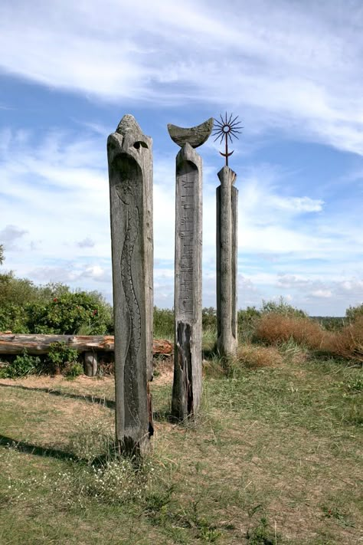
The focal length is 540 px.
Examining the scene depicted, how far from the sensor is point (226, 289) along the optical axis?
33.3 feet

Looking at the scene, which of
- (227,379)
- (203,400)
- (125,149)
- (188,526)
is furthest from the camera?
(227,379)

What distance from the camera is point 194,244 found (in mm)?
6766

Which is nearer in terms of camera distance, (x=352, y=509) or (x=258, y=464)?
(x=352, y=509)

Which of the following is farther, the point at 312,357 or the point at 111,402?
the point at 312,357

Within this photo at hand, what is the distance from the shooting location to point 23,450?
564 cm

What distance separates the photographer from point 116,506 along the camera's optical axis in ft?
14.1

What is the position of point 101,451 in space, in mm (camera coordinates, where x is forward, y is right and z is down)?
(5168, -760, 1694)

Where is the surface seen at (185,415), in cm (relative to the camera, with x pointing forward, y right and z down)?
(670, 5, 175)

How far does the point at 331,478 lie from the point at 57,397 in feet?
14.6

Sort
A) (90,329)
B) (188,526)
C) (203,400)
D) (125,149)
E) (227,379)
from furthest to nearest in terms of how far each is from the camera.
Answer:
(90,329), (227,379), (203,400), (125,149), (188,526)

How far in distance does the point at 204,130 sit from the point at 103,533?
189 inches

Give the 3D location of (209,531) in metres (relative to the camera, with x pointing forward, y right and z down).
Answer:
(3.92, 0.20, 1.87)

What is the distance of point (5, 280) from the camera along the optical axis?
659 inches

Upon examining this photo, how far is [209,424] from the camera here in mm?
6668

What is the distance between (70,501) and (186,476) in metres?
1.18

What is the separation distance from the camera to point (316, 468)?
5.51 m

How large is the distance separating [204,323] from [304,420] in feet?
28.4

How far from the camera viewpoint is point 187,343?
671cm

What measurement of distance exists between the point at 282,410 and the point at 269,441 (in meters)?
1.31

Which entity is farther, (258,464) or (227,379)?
(227,379)

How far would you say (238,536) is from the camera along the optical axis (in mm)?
3922

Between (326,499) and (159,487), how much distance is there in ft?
4.78
